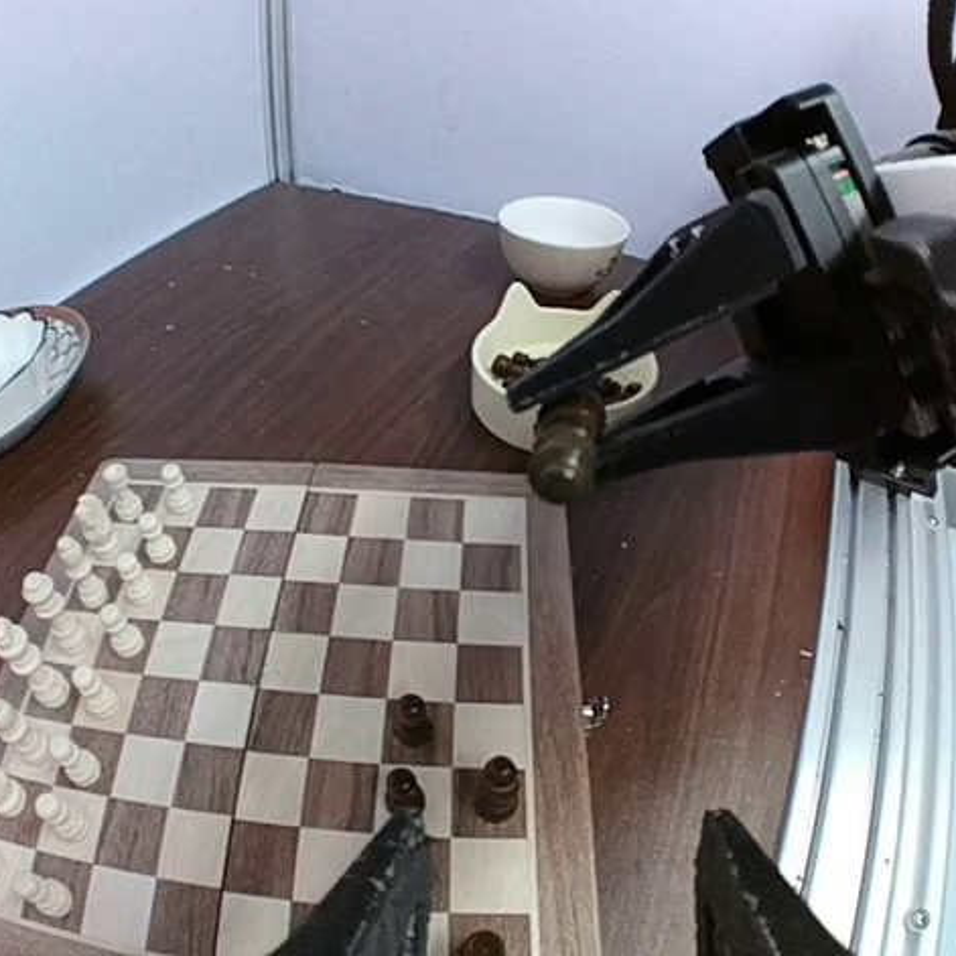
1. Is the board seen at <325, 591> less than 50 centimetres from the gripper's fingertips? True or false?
True
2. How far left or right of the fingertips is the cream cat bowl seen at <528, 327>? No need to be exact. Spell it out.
Left: three centimetres
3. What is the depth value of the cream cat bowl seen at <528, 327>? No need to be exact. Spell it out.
Forty-nine centimetres
